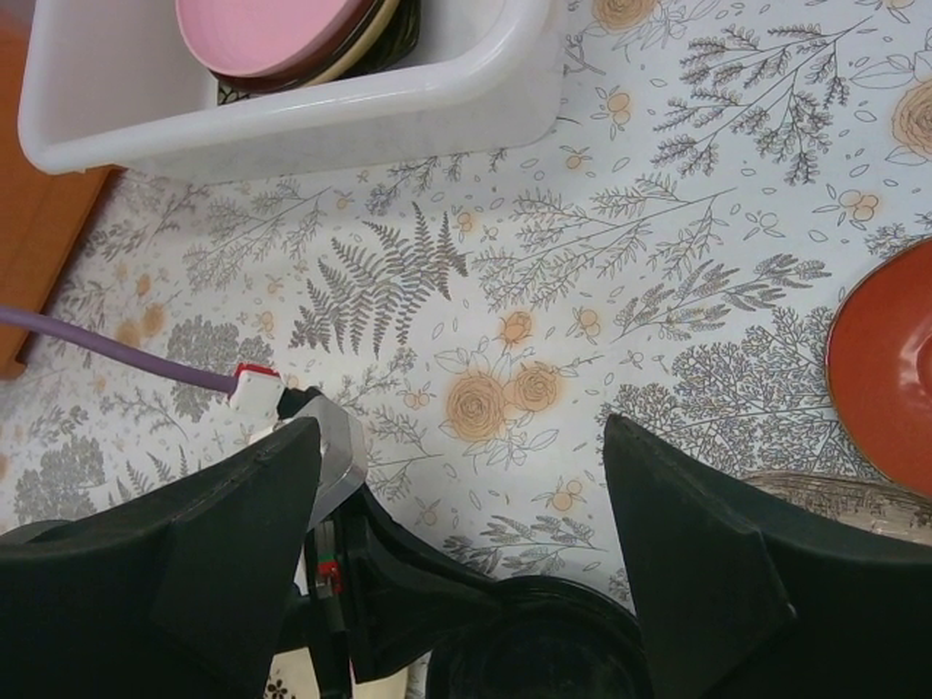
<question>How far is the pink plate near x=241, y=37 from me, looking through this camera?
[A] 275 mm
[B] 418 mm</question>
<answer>B</answer>
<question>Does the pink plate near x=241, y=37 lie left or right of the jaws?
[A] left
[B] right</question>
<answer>A</answer>
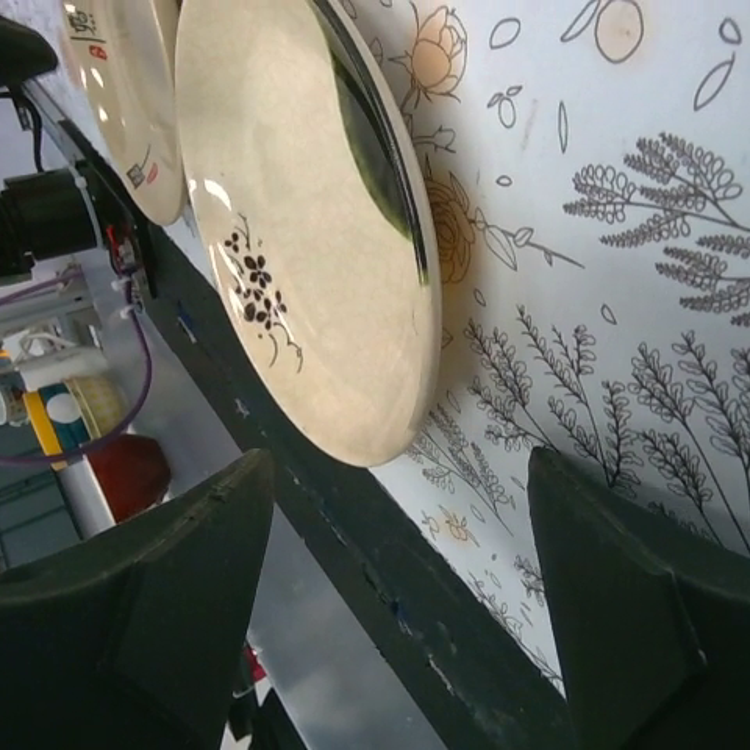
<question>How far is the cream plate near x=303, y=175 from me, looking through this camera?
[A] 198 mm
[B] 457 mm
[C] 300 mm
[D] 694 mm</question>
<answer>A</answer>
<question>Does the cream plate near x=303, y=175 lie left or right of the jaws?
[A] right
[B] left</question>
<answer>B</answer>
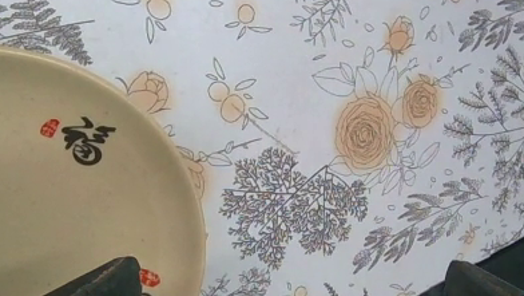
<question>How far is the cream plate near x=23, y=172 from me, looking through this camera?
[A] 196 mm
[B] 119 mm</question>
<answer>A</answer>
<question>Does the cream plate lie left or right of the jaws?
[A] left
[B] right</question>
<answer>A</answer>
